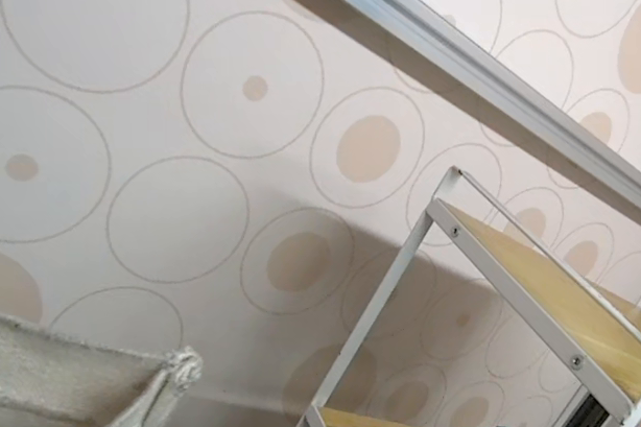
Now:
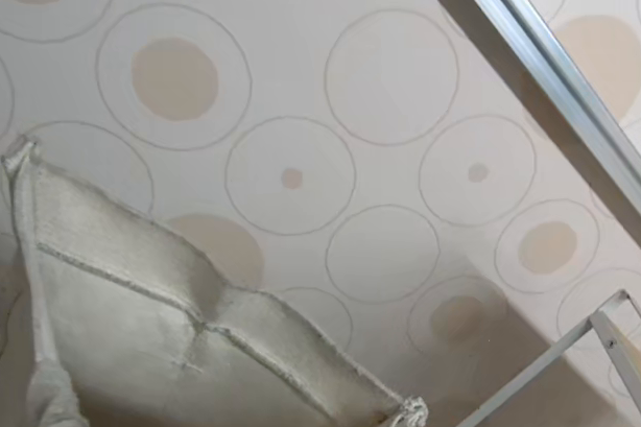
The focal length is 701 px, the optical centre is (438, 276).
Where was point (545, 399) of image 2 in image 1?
[426, 308]
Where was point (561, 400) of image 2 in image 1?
[443, 303]
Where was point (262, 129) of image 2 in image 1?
out of view
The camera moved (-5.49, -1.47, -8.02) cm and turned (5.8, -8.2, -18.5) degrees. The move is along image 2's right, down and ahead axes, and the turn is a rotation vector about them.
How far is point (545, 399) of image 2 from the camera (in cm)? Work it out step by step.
Match in image 1: (426, 308)
Lens distortion: small, but non-square pixels can throw off triangulation
Estimated depth ≈ 79.9 cm
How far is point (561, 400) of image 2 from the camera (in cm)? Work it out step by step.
Match in image 1: (443, 303)
Lens distortion: small, but non-square pixels can throw off triangulation
Estimated depth ≈ 80.6 cm
